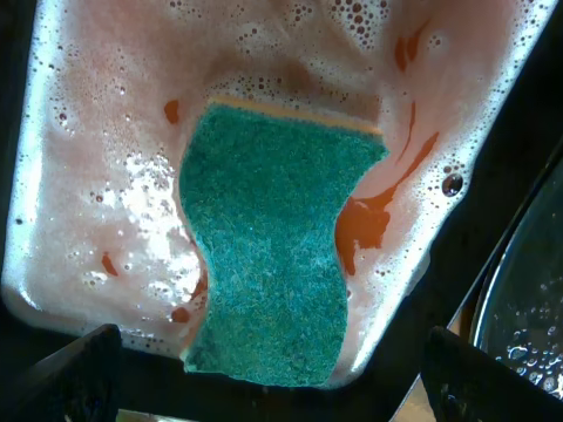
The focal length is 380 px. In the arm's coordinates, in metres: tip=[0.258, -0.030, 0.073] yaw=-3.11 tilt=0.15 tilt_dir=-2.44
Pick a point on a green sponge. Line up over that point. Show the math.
Green sponge: at (275, 168)
Going straight down, the gripper lands at: (254, 247)
Offset right in the image ≈ 0.007 m
Offset up in the image ≈ 0.032 m
Image right, in the arm's axes = (cos(yaw), sin(yaw)) = (cos(-3.11), sin(-3.11)) = (-1.000, -0.032)
Image up, in the arm's axes = (-sin(yaw), cos(yaw)) = (0.032, -1.000)
Move = offset right × image right + offset up × image up = 0.007 × (-1.000, -0.032) + 0.032 × (0.032, -1.000) = (-0.006, -0.032) m
New position = tip + move = (0.258, -0.030) + (-0.006, -0.032) = (0.252, -0.062) m
Distance to move = √((-0.006)² + (-0.032)²) = 0.033 m
Lined up to begin with (within 0.02 m)? 0.033 ≥ 0.02, so no
